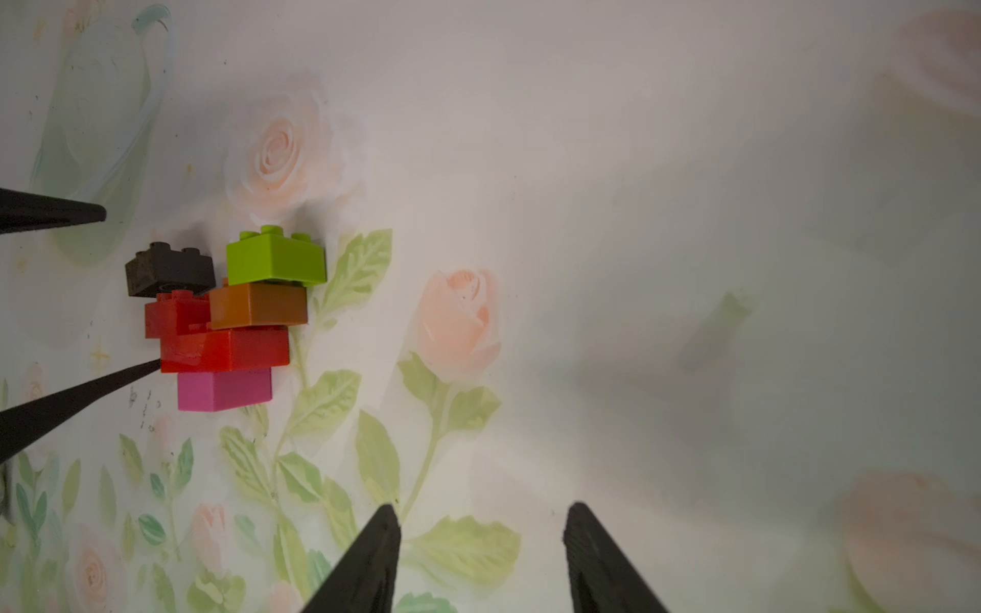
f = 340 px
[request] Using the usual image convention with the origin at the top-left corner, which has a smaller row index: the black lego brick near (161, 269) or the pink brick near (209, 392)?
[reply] The black lego brick
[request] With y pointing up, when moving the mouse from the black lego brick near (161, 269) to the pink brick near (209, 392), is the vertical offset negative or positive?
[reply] Negative
